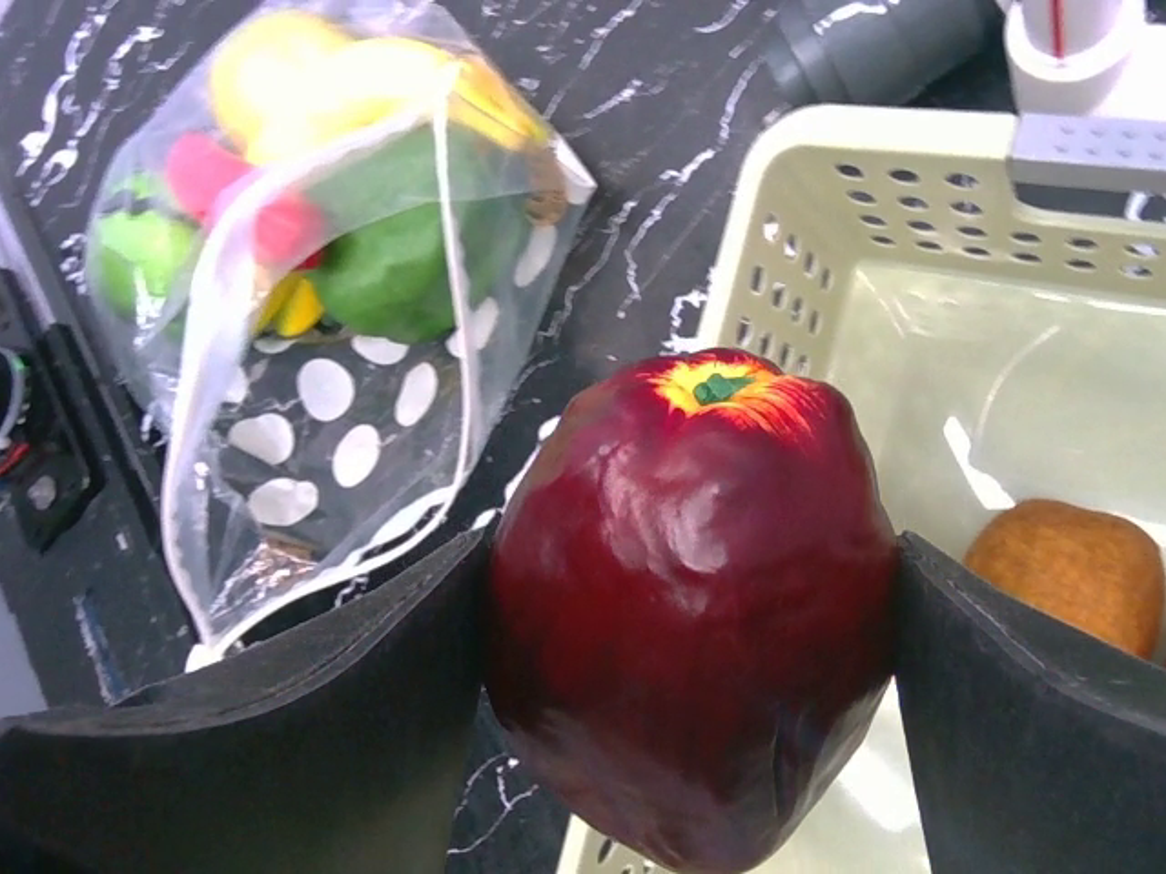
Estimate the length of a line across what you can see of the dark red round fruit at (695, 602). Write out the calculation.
True span ≈ 7.9 cm
Endpoints: (579, 816), (816, 382)
Apparent span = √((816 − 579)² + (816 − 382)²) = 494 px
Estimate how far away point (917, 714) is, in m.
0.12
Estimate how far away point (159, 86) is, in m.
0.47
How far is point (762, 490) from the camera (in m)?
0.11
